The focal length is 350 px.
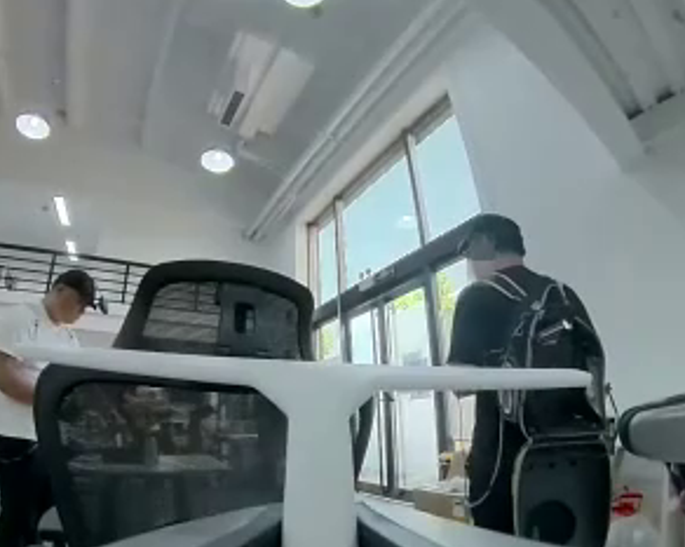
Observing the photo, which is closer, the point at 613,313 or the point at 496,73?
the point at 613,313

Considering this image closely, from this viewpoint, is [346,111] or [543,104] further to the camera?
[346,111]

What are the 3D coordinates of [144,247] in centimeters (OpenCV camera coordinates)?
(-319.1, -49.9, 528.3)

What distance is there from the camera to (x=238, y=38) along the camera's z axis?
12.393ft

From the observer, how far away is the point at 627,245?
1.983 meters

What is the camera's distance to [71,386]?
354mm

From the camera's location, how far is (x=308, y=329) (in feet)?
1.999

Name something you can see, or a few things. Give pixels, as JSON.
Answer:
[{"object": "squeegee", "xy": [320, 503]}]

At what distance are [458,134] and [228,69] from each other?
2.906 metres

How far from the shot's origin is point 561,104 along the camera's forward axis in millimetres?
2498

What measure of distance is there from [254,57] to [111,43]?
2014mm

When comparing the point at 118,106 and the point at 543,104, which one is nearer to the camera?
the point at 543,104

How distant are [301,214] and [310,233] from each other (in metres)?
0.385

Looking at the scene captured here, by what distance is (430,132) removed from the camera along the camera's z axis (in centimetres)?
416.8

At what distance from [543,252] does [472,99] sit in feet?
5.686

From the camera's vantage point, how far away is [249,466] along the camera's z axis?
0.452 metres

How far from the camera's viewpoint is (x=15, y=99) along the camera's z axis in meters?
3.967

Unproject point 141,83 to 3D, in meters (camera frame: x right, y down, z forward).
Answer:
(-2.804, -2.856, 4.485)
